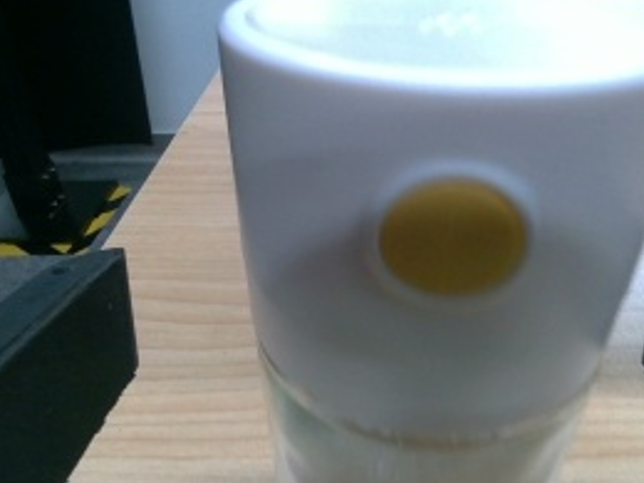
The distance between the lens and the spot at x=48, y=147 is 139.5cm.
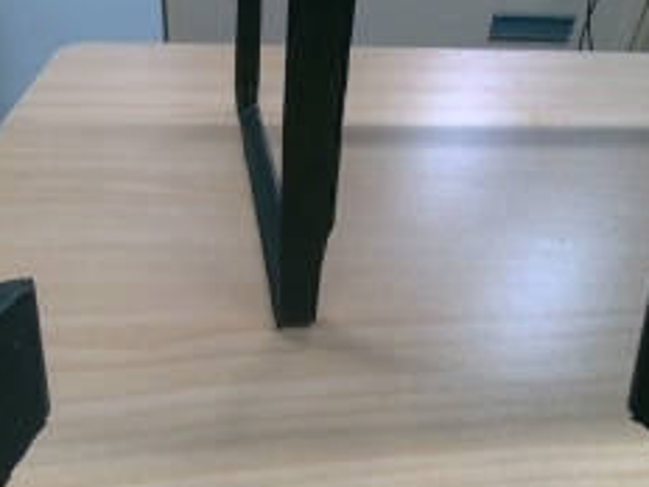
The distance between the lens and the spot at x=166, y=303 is 17.8cm.
